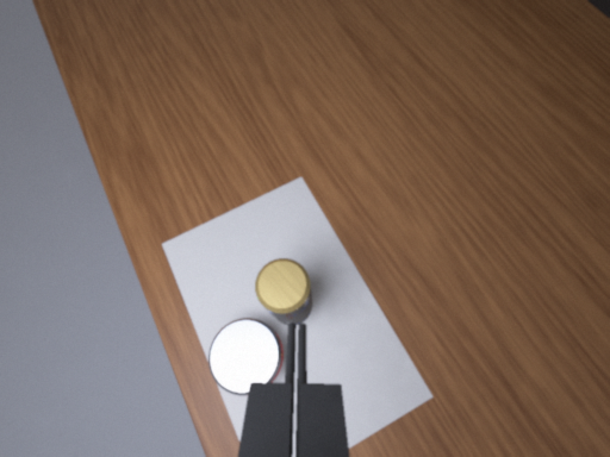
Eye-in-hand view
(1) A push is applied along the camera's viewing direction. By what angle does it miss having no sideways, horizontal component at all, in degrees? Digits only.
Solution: 21
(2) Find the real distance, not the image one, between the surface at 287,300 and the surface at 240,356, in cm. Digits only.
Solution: 12.6
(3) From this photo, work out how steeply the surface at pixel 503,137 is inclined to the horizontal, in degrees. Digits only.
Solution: 0
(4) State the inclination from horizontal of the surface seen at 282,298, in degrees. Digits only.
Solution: 0
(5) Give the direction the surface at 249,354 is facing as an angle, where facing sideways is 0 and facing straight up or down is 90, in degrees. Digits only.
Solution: 90
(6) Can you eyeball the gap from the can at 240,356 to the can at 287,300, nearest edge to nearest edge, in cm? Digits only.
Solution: 1.2
